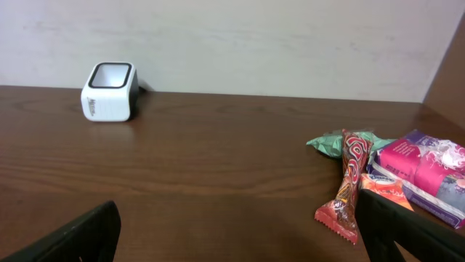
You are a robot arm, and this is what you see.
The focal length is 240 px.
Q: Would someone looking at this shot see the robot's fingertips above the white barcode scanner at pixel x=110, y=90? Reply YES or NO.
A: NO.
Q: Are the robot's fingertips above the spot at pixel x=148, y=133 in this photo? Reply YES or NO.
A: NO.
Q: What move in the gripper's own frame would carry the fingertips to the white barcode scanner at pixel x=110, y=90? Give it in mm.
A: The gripper should go 220 millimeters left, 41 millimeters down and 344 millimeters forward.
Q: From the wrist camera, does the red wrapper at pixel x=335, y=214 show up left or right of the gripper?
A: Right, no doubt.
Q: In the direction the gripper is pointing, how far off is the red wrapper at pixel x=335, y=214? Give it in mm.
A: 142 millimeters in the pointing direction.
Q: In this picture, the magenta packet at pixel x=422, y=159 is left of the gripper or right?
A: Confirmed: right.
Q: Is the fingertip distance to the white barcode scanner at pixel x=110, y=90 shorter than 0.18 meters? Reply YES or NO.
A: NO
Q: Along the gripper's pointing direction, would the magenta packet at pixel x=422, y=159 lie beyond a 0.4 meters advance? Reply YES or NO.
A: NO
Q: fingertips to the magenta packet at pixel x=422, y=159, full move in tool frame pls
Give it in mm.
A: The TCP reaches the magenta packet at pixel x=422, y=159 after a tool-frame translation of 264 millimeters right, 99 millimeters down and 207 millimeters forward.
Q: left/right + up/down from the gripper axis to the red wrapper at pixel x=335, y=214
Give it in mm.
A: The alignment correction needed for the red wrapper at pixel x=335, y=214 in the gripper's own frame is 124 millimeters right and 136 millimeters down.
